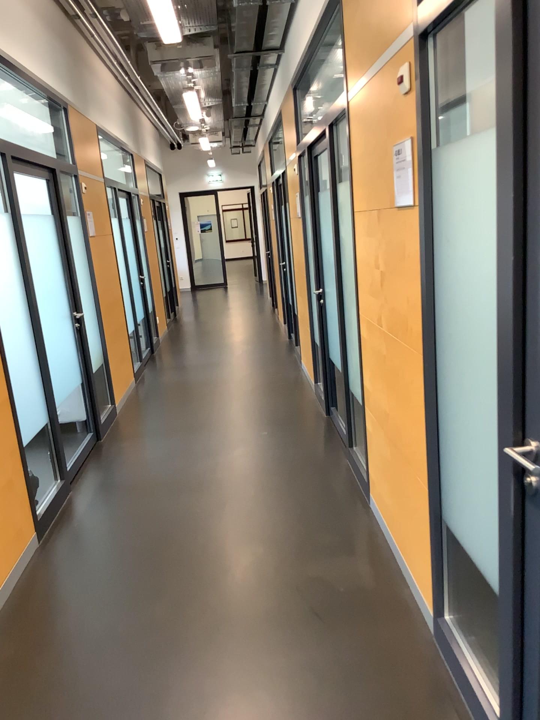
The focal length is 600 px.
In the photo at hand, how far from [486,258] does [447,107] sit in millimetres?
1114

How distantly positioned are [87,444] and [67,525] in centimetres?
110

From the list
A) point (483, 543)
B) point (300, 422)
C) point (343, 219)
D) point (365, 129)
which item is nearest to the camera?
point (483, 543)

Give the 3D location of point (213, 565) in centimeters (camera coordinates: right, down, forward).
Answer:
(-26, 101, 283)

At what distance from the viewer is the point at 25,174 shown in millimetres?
3449

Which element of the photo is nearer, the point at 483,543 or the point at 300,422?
the point at 483,543

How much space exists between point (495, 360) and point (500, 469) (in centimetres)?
27

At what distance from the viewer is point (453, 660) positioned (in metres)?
2.08

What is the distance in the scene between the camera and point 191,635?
235 centimetres

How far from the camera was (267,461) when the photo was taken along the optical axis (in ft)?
13.1

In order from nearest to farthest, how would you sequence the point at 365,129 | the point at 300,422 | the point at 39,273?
1. the point at 365,129
2. the point at 39,273
3. the point at 300,422

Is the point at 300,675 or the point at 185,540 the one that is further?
the point at 185,540

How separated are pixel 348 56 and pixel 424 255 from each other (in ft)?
3.18

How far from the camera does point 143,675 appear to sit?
7.11 ft

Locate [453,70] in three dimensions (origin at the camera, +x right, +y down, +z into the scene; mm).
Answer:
(710, -1087, 2301)

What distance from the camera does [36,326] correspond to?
138 inches

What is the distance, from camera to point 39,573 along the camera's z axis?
113 inches

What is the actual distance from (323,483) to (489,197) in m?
2.49

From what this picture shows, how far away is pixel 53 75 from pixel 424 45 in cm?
335

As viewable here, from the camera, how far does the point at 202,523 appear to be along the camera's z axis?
3236 millimetres

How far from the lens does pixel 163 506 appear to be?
3.47 metres

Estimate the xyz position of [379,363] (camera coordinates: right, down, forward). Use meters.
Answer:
(0.50, 0.05, 2.67)

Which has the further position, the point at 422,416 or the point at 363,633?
the point at 363,633
